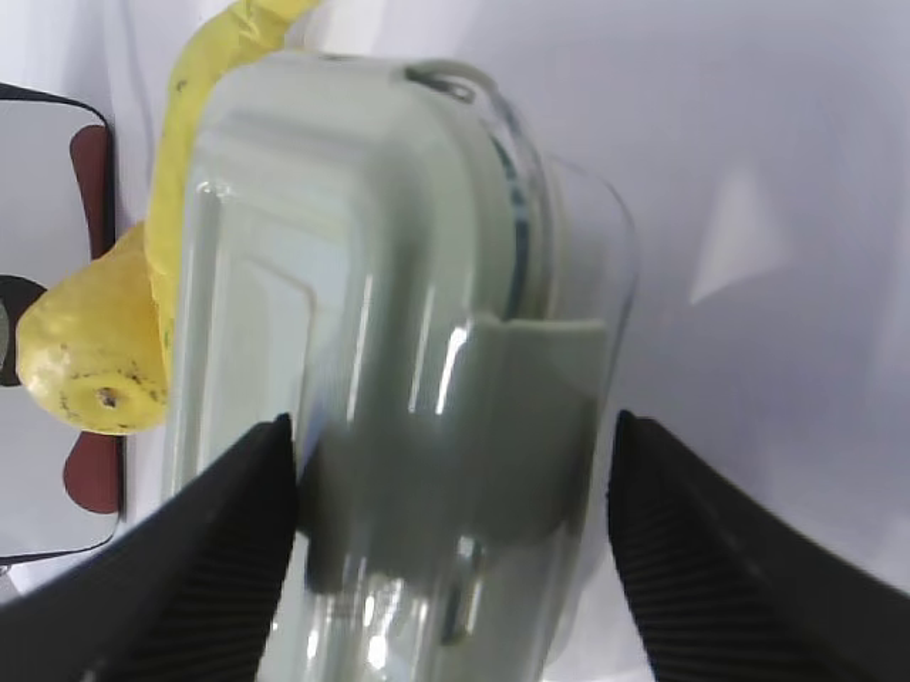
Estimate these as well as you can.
What's the approach-axis offset to the fruit at (90, 365) from the fingertips? Give it in cm. No need to be exact. Leave out the unit. Answer: 12
Would you need to slide right to line up with the fruit at (90, 365)? Reply YES or NO. Answer: NO.
